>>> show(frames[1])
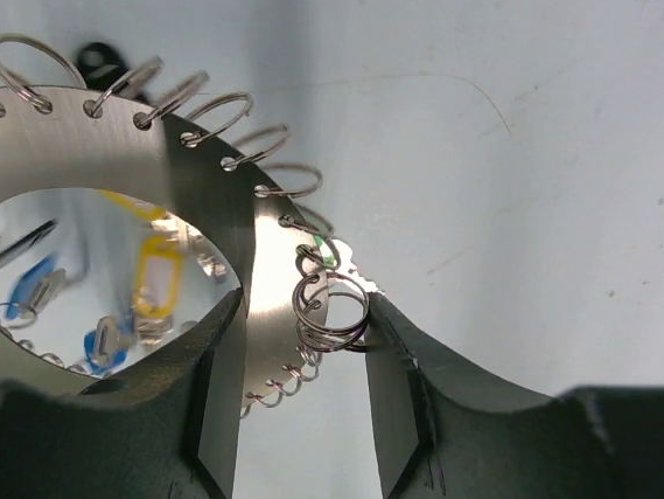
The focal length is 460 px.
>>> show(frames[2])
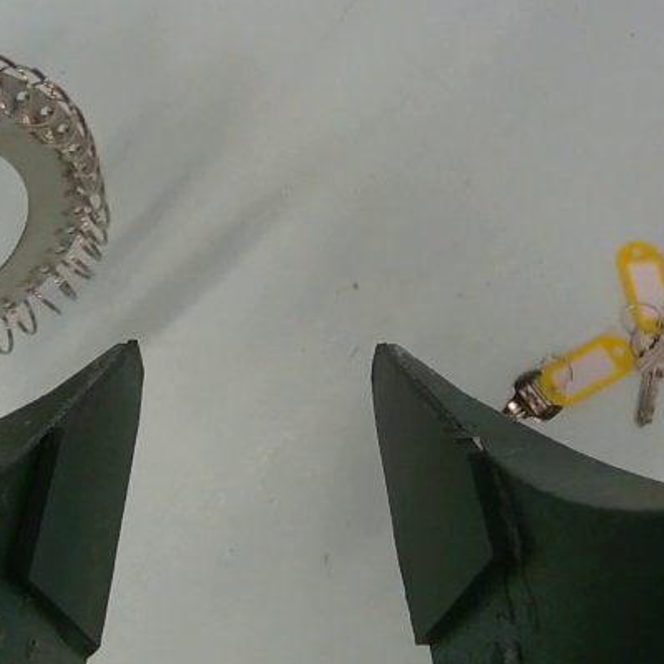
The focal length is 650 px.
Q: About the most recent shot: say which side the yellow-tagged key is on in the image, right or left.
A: right
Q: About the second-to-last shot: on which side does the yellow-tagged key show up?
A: left
